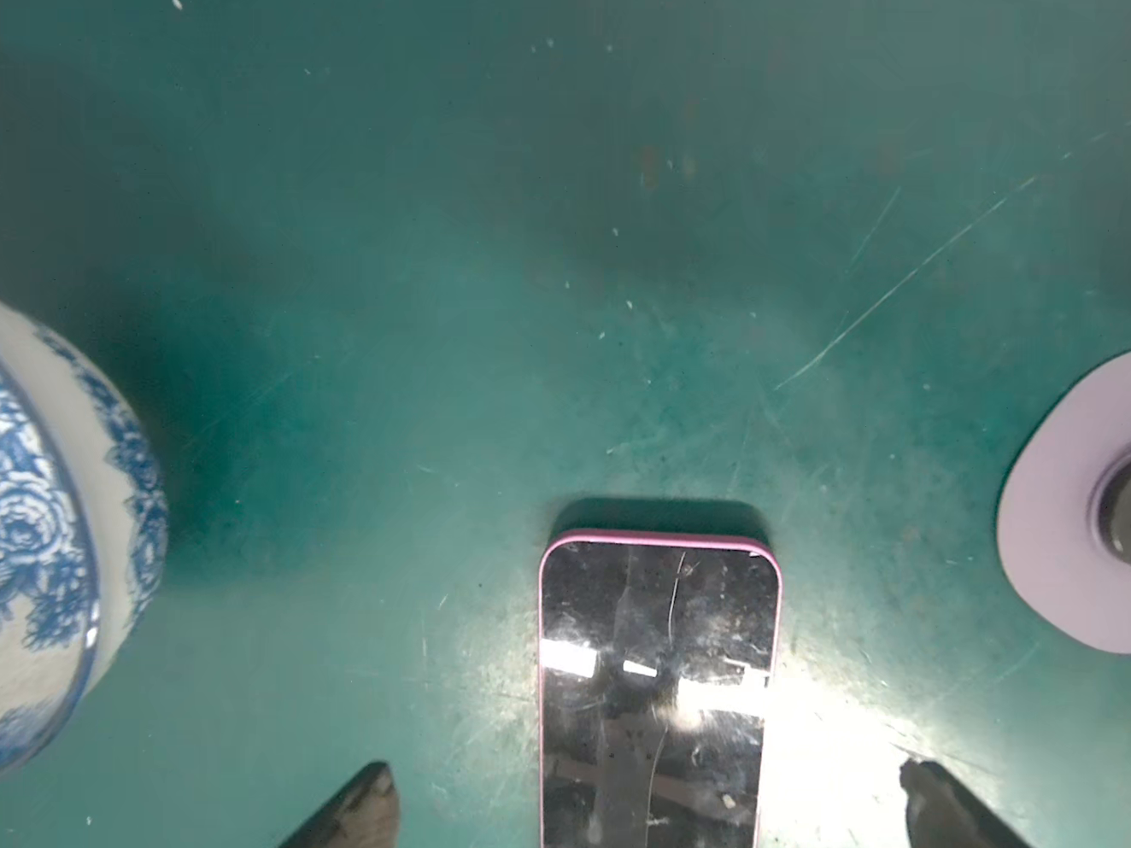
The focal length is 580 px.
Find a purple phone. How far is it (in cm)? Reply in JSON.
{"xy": [655, 609], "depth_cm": 17.0}
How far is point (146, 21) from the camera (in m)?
0.147
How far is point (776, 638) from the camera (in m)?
0.179
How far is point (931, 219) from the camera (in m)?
0.152
